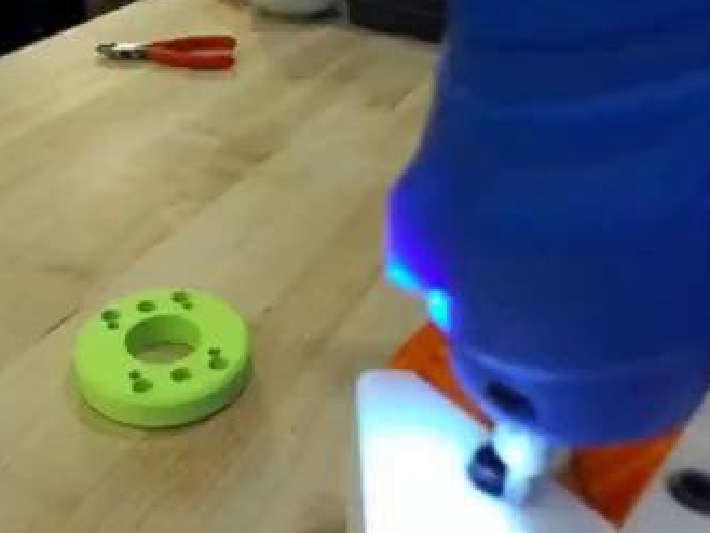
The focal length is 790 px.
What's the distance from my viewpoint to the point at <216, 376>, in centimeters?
~37.4 cm
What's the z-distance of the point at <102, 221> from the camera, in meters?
~0.516 m
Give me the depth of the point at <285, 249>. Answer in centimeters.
~50.4 cm
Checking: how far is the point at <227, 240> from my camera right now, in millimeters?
~507 mm
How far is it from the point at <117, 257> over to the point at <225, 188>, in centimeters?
~10.8 cm
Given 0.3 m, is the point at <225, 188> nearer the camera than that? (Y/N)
N
